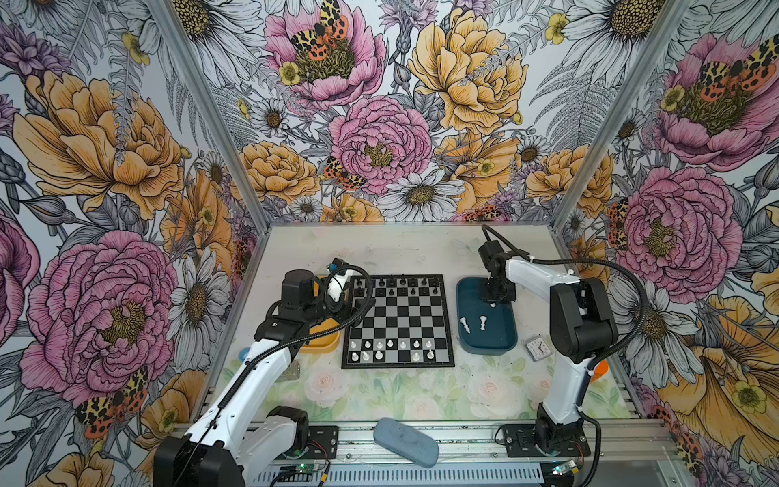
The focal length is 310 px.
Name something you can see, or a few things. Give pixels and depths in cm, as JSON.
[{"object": "black white chessboard", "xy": [406, 326], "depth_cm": 93.7}, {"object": "white chess piece lying", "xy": [462, 318], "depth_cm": 95.3}]
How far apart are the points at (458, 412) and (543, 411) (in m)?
0.218
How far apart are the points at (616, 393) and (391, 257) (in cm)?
77.6
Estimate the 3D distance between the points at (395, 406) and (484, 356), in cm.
29.0
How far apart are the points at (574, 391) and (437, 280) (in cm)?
52.1
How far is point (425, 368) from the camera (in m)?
0.870
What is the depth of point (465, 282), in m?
0.994
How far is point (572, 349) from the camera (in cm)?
52.7
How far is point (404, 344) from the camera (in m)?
0.886
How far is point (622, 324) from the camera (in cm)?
92.7
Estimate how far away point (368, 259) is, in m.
1.133
